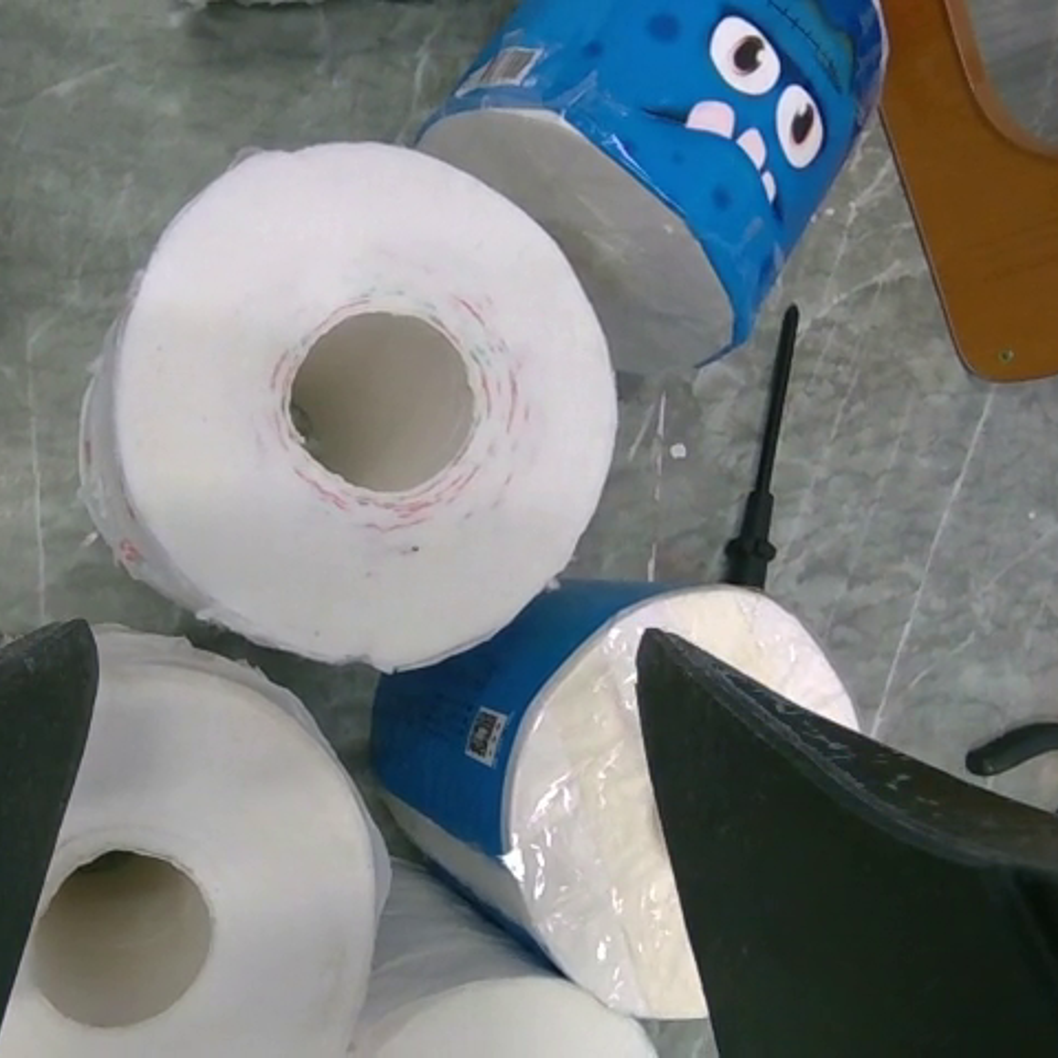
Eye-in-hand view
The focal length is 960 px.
Scanning the photo from the right edge inward, does the blue roll @ (660, 120) show up earlier than the bare white roll @ (347, 430)?
Answer:
Yes.
Suppose a fan blew on the bare white roll @ (347, 430) from the side that faces away from the centre of the picture. Which way would it get pushed, right or left?
Answer:
Right.
